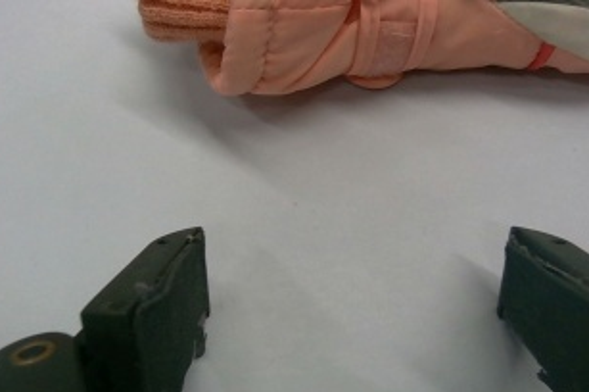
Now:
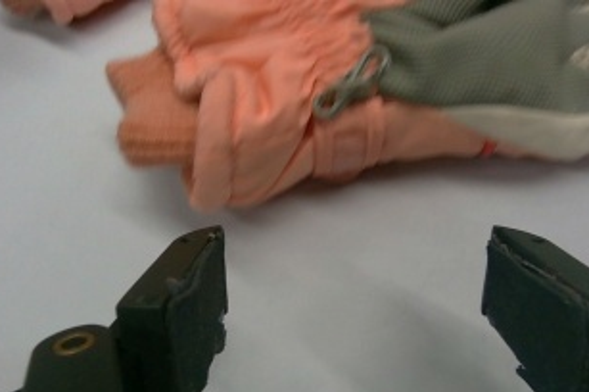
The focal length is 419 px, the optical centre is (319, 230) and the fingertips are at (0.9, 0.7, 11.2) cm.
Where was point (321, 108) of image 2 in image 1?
out of view
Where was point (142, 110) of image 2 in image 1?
out of view
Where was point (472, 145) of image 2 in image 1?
[527, 48]
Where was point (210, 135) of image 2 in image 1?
out of view
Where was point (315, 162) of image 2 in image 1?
[356, 50]
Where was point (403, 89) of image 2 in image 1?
out of view
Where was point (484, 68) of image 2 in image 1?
out of view
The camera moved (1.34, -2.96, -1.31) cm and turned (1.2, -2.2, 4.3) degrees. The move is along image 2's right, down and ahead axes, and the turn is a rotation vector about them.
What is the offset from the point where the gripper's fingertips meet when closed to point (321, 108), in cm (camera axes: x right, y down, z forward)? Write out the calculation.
Same point in image 1: out of view, so can't triangulate
Depth ≈ 12.8 cm
Right of the camera = (x − centre x) × depth ÷ focal length = (321 − 319) × 12.8 ÷ 419 = 0.1 cm
Down from the camera = (y − centre y) × depth ÷ focal length = (108 − 230) × 12.8 ÷ 419 = -3.7 cm
Offset = (right, down, depth) − fingertips = (0.1, -3.7, 12.8) − (0.9, 0.7, 11.2) = (-0.8, -4.4, 1.6) cm
Between the fingers? no
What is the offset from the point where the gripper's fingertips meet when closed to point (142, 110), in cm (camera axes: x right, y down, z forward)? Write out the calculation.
Same point in image 1: out of view, so can't triangulate
Depth ≈ 13.1 cm
Right of the camera = (x − centre x) × depth ÷ focal length = (142 − 319) × 13.1 ÷ 419 = -5.5 cm
Down from the camera = (y − centre y) × depth ÷ focal length = (110 − 230) × 13.1 ÷ 419 = -3.8 cm
Offset = (right, down, depth) − fingertips = (-5.5, -3.8, 13.1) − (0.9, 0.7, 11.2) = (-6.4, -4.5, 1.9) cm
Between the fingers? no
